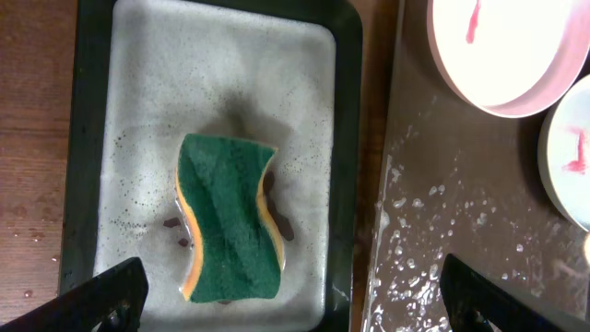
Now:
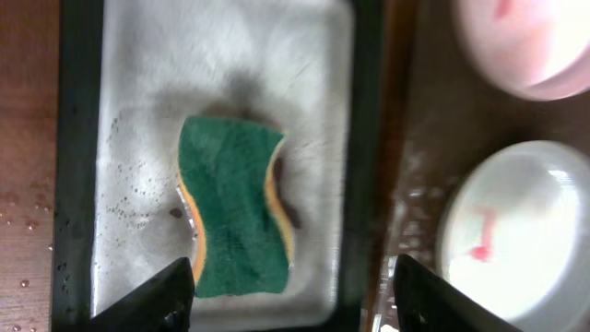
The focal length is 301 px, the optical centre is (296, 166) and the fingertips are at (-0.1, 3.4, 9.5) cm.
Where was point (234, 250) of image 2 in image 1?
[229, 257]
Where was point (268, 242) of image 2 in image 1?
[260, 249]
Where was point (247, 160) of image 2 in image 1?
[241, 173]
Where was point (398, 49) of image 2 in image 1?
[377, 72]
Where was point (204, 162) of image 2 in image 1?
[201, 175]
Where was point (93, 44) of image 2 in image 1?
[101, 70]
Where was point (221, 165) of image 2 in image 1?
[217, 178]
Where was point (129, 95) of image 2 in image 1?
[132, 115]
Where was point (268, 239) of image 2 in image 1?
[260, 246]
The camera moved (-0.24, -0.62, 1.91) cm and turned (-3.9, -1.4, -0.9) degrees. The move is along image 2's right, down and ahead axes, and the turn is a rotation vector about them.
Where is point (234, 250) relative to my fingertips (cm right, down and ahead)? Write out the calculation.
Same point in image 1: (229, 257)
Lens distortion: small
Corrected for the turn = (229, 257) rotated by (3.9, 1.4, 0.9) degrees = (237, 234)
Shift in y = 234 - 250 = -16 px
Pixels from centre = 234 - 166 = 68 px
Depth = (focal length * move down - pixels from centre * move ahead) / shift = (301 * (-0.62) - 68 * 1.91) / (-16) = (-186.62 - 129.88) / (-16) = -316.5 / (-16) = 19.8 cm
Right of the camera = (x - centre x) * depth / focal length = (234 - 296) * 19.8 / 301 = -4.1 cm
Down from the camera = (y - centre y) * depth / focal length = (250 - 166) * 19.8 / 301 = 5.5 cm
Offset = (right, down, depth) - fingertips = (-4.1, 5.5, 19.8) - (-0.1, 3.4, 9.5) = (-4.0, 2.1, 10.3) cm
Is that point where the fingertips would close? no
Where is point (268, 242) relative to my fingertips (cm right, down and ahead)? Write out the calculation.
Same point in image 1: (260, 249)
Lens distortion: small
Corrected for the turn = (260, 249) rotated by (3.9, 1.4, 0.9) degrees = (267, 227)
Shift in y = 227 - 242 = -15 px
Pixels from centre = 227 - 166 = 61 px
Depth = (focal length * move down - pixels from centre * move ahead) / shift = (301 * (-0.62) - 61 * 1.91) / (-15) = (-186.62 - 116.51) / (-15) = -303.13 / (-15) = 20.2 cm
Right of the camera = (x - centre x) * depth / focal length = (268 - 296) * 20.2 / 301 = -1.9 cm
Down from the camera = (y - centre y) * depth / focal length = (242 - 166) * 20.2 / 301 = 5.1 cm
Offset = (right, down, depth) - fingertips = (-1.9, 5.1, 20.2) - (-0.1, 3.4, 9.5) = (-1.8, 1.7, 10.7) cm
Is that point where the fingertips would close? no
